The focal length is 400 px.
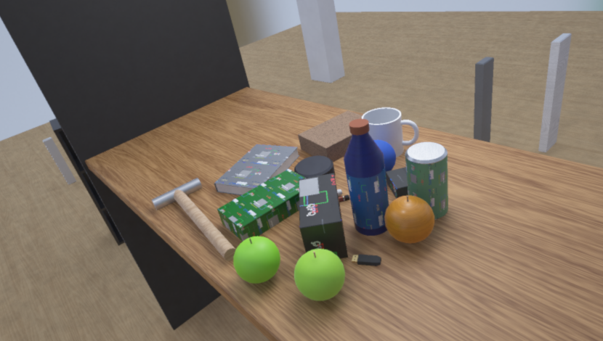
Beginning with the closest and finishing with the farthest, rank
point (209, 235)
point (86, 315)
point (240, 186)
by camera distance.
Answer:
point (209, 235) < point (240, 186) < point (86, 315)

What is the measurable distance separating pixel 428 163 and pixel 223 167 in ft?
1.784

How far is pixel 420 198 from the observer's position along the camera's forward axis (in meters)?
0.645

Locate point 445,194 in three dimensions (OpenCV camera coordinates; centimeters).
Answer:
(24.0, 3.9, 67.1)

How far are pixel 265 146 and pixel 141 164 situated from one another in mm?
373

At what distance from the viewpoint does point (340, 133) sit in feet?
3.103

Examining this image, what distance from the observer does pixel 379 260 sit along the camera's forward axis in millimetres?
627

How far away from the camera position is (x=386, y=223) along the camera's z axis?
2.125ft

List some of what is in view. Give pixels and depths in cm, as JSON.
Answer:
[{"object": "mug", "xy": [390, 128], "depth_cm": 84.9}, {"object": "box", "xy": [321, 215], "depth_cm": 63.8}, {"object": "can", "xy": [429, 175], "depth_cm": 64.1}]

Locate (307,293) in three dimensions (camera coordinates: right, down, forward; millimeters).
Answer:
(9, 172, 565)

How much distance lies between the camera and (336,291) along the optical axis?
567 mm

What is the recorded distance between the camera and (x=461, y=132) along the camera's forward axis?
8.172ft

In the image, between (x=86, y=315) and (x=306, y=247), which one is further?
(x=86, y=315)

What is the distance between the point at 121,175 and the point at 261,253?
2.095 feet

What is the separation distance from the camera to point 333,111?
1.171 m

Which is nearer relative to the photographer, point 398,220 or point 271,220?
point 398,220

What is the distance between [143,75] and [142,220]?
49.1 cm

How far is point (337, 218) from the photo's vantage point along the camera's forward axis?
0.626m
